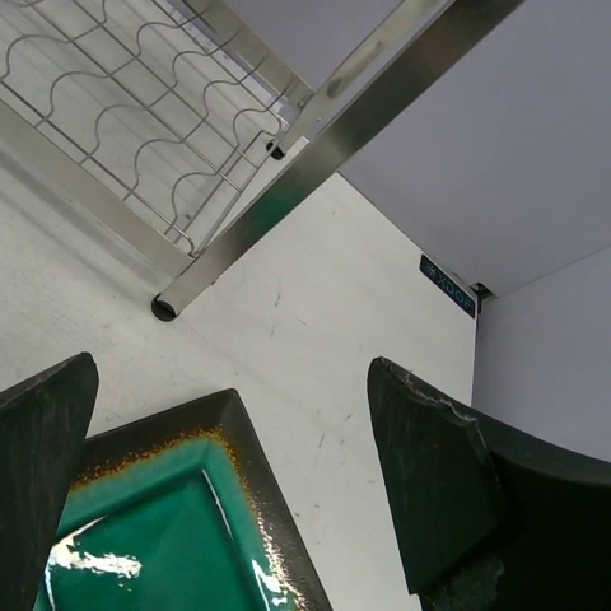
| the square plate seen at (178, 522) distance from fingertips | 8 in. |
